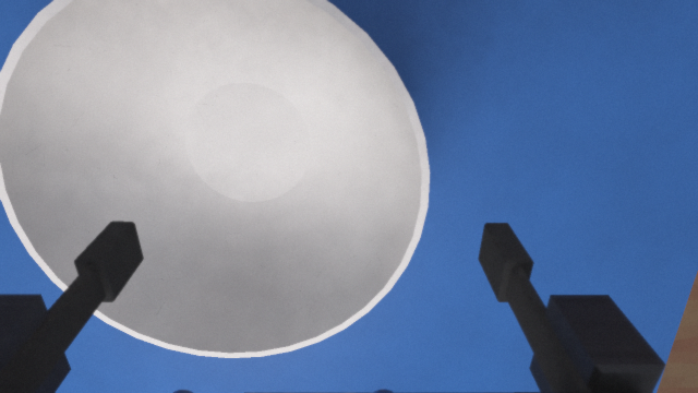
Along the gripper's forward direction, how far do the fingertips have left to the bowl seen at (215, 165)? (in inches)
3.4in
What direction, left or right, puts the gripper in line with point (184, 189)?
Left
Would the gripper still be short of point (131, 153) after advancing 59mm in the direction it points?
Yes
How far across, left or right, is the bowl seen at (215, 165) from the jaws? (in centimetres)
Left by 5.5cm
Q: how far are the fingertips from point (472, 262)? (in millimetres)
147mm
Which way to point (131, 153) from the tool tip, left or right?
Left
